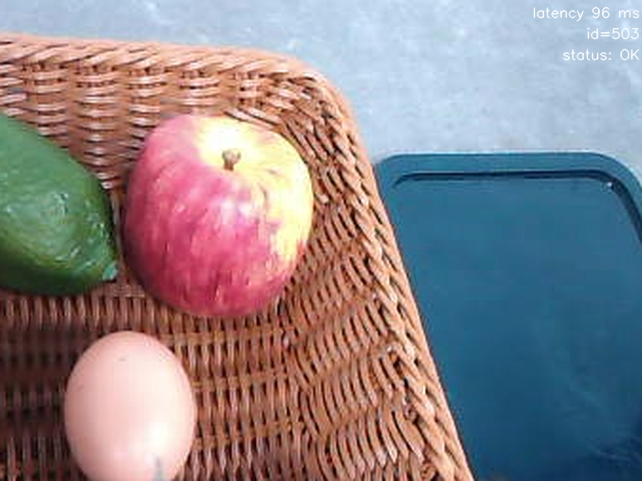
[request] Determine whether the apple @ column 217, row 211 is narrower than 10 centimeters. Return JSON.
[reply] {"estimate": true}
